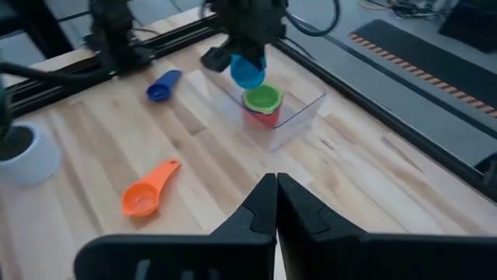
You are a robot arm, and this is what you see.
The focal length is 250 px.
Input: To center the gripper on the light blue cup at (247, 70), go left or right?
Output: Left
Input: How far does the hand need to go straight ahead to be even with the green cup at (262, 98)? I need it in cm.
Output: About 42.9 centimeters
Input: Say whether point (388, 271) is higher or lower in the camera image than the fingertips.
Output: Lower
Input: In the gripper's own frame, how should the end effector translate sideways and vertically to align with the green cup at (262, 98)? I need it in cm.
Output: Right by 1.3 centimeters and down by 4.7 centimeters
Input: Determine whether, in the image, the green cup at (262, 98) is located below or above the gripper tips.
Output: Above
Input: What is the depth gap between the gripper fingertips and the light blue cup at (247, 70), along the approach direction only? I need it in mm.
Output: About 399 millimeters
